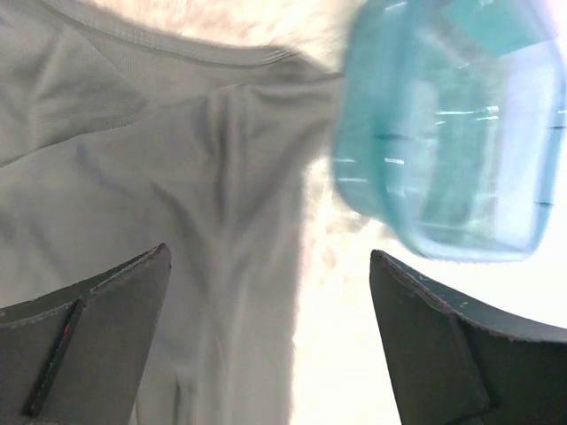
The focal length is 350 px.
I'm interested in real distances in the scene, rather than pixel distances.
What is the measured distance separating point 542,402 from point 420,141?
1.101 ft

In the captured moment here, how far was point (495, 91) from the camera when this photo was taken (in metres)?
0.407

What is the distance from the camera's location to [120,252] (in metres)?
0.192

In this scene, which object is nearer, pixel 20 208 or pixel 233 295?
pixel 20 208

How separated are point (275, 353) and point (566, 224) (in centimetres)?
46.9

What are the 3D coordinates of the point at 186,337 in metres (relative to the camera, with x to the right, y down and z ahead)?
(-0.062, 0.080, 0.223)

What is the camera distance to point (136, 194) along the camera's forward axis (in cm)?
19.3

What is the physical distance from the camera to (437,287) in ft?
0.326

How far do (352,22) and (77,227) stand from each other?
9.65 inches

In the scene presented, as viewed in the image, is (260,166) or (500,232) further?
(500,232)

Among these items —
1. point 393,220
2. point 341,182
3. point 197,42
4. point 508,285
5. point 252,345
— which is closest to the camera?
point 197,42

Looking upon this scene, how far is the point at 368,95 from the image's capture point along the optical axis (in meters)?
0.240

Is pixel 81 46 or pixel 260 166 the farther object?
pixel 260 166

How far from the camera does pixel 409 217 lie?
22.7 centimetres

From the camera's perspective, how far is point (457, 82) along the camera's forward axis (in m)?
0.372

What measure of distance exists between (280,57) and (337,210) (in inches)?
5.12

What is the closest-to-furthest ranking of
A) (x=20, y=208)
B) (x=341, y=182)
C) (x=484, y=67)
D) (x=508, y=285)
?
(x=20, y=208), (x=341, y=182), (x=484, y=67), (x=508, y=285)

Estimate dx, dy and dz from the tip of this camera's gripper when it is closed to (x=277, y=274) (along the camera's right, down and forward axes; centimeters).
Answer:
(0.3, 2.8, 11.5)

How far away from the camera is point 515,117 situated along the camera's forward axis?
1.424ft

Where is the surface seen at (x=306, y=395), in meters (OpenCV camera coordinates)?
(0.021, 0.159, 0.303)

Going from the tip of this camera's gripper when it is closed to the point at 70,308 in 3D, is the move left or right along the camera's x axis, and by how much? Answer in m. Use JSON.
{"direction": "left", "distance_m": 0.045}

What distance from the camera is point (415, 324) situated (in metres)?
0.097

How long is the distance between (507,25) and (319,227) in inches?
11.44

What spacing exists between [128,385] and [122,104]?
0.455 ft

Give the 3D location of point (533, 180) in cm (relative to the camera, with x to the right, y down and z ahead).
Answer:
(34.4, -4.7, 46.9)

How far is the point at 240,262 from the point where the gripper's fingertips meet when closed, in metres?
0.097

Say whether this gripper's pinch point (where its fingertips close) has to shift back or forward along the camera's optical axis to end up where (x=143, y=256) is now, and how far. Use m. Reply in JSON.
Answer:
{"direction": "back", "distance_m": 0.020}
